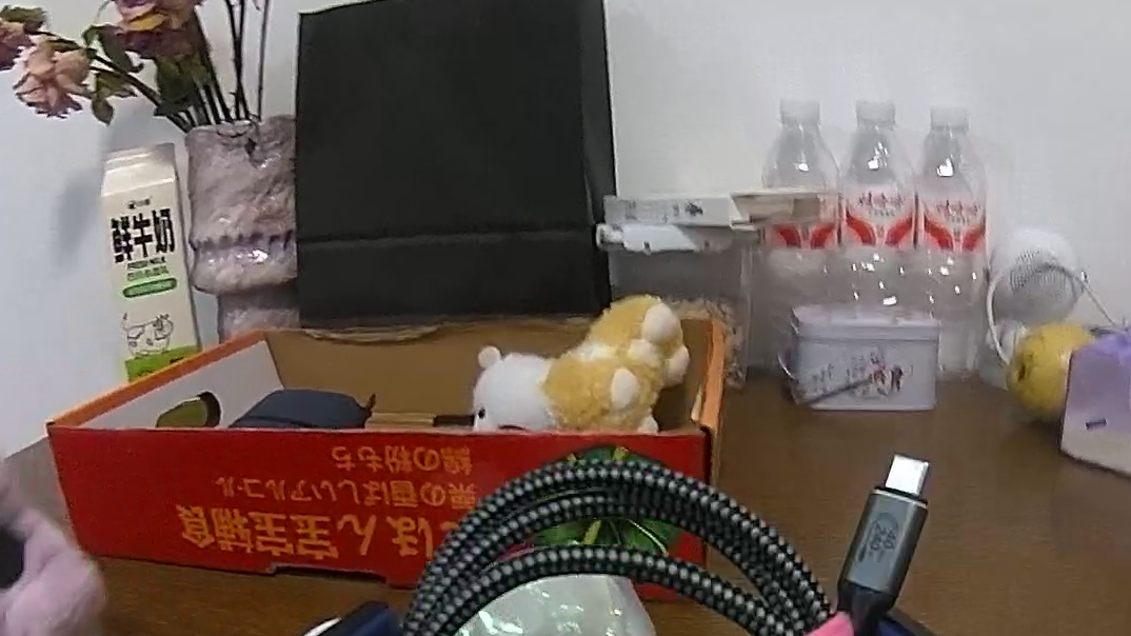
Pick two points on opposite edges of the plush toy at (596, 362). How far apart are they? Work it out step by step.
Actual span ≈ 12.7 cm
Edge pixels: (479, 361), (687, 364)
Span in pixels = √((687 - 479)² + (364 - 361)²) = 208 px
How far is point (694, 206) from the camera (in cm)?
52.2
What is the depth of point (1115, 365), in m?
0.392
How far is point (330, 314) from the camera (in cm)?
60.9
